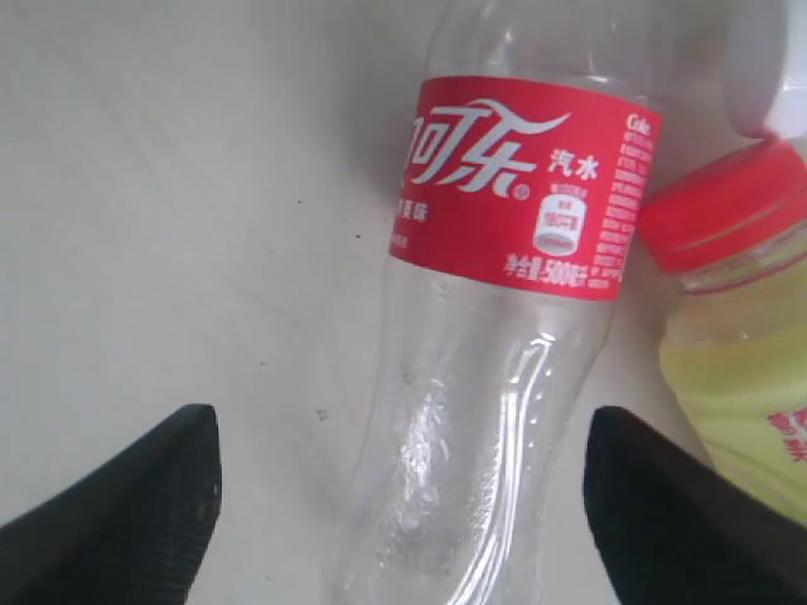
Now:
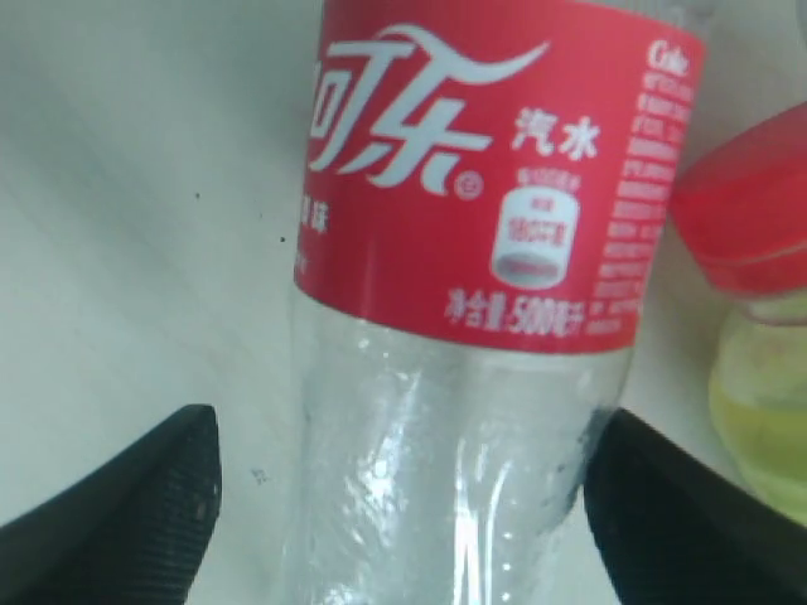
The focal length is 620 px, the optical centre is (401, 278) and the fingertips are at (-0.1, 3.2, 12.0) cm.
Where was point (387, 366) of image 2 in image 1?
[459, 305]
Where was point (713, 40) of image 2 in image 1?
[666, 115]
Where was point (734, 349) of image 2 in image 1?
[675, 320]
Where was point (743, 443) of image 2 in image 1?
[678, 374]
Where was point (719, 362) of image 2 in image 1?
[666, 332]
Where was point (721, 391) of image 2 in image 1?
[668, 346]
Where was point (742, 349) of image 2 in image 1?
[680, 318]
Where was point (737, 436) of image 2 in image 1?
[675, 372]
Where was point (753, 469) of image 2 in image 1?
[686, 394]
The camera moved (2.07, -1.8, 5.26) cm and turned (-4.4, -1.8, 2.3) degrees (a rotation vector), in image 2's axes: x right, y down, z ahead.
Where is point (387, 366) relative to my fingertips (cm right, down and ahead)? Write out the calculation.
In image 1: (459, 305)
Lens distortion: small
With the camera's turn undone = (459, 305) rotated by (4.4, 1.8, -2.3) degrees = (479, 255)
Shift in y = 255 − 366 = -111 px
Pixels from centre = 255 − 278 = -23 px
Depth = (focal length × move down − pixels from centre × move ahead) / shift = (620 × (-1.8) − (-23) × 5.26) / (-111) = (-1116 − (-120.98)) / (-111) = -995.02 / (-111) = 9.0 cm
Right of the camera = (x − centre x) × depth / focal length = (387 − 401) × 9.0 / 620 = -0.2 cm
Down from the camera = (y − centre y) × depth / focal length = (366 − 278) × 9.0 / 620 = 1.3 cm
Offset = (right, down, depth) − fingertips = (-0.2, 1.3, 9.0) − (-0.1, 3.2, 12.0) = (-0.1, -1.9, -3.0) cm
Between the fingers? no
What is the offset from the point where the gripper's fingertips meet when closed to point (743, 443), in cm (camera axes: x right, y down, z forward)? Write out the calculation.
In image 1: (678, 374)
Lens distortion: small
With the camera's turn undone = (678, 374) rotated by (4.4, 1.8, -2.3) degrees = (702, 315)
Shift in y = 315 − 443 = -128 px
Pixels from centre = 315 − 278 = 37 px
Depth = (focal length × move down − pixels from centre × move ahead) / shift = (620 × (-1.8) − 37 × 5.26) / (-128) = (-1116 − 194.62) / (-128) = -1310.62 / (-128) = 10.2 cm
Right of the camera = (x − centre x) × depth / focal length = (743 − 401) × 10.2 / 620 = 5.6 cm
Down from the camera = (y − centre y) × depth / focal length = (443 − 278) × 10.2 / 620 = 2.7 cm
Offset = (right, down, depth) − fingertips = (5.6, 2.7, 10.2) − (-0.1, 3.2, 12.0) = (5.7, -0.5, -1.8) cm
Between the fingers? no
